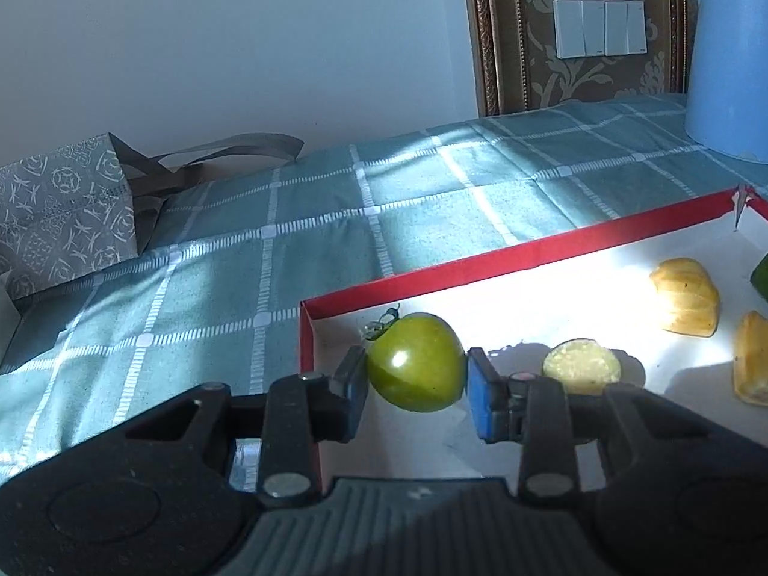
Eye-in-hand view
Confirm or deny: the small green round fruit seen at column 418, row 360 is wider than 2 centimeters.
Yes

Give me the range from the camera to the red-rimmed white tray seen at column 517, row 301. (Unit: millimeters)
About 247 millimeters

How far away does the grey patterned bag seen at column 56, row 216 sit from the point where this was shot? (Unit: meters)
About 0.319 meters

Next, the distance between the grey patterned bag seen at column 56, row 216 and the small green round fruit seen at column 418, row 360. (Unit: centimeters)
About 39.2 centimeters

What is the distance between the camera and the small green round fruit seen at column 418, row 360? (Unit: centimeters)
About 13.3 centimeters

